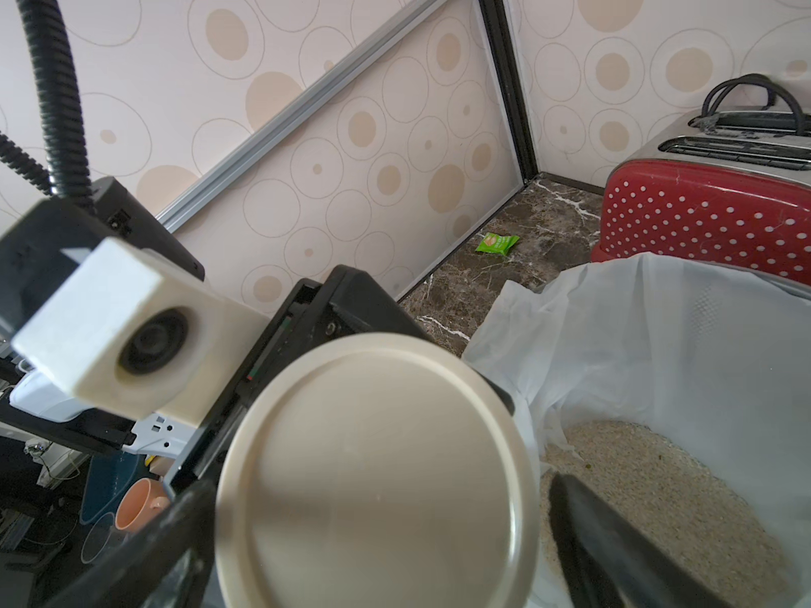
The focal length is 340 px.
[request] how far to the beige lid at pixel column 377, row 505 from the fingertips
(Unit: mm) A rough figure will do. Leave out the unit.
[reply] 6
